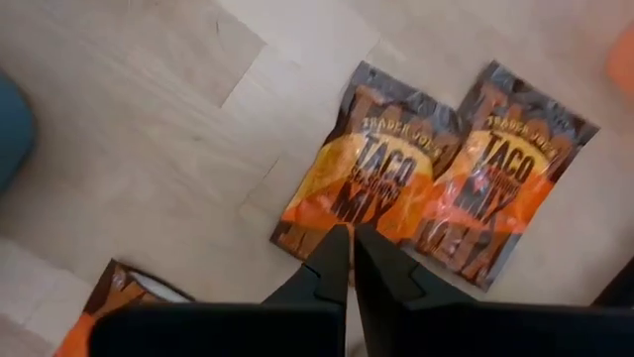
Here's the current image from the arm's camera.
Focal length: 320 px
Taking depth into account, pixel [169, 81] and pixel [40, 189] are 10.4 centimetres apart.
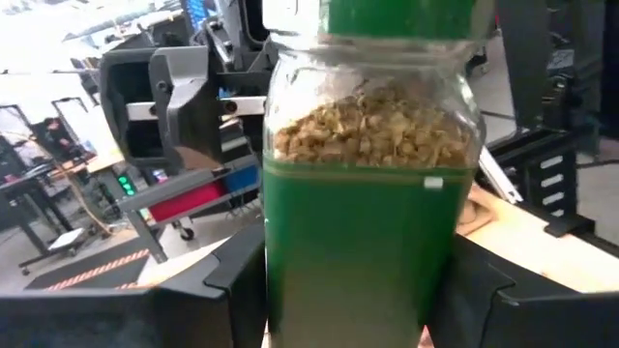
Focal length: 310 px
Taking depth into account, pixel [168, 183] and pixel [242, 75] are 220.3 centimetres apart.
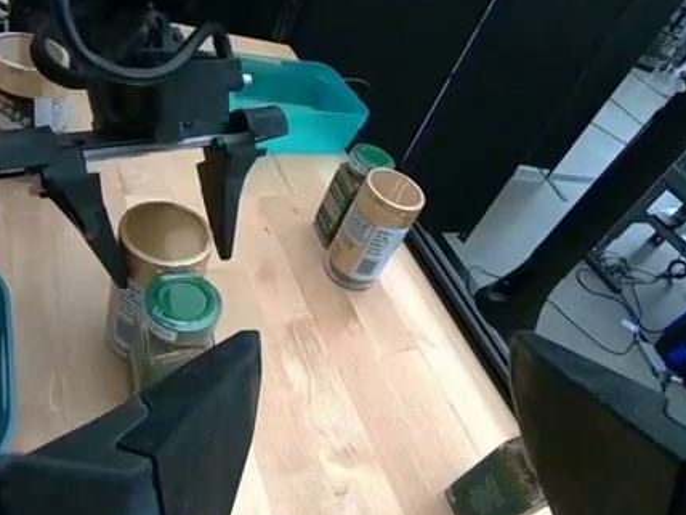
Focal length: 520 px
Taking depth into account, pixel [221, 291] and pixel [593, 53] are 171.5 centimetres apart.
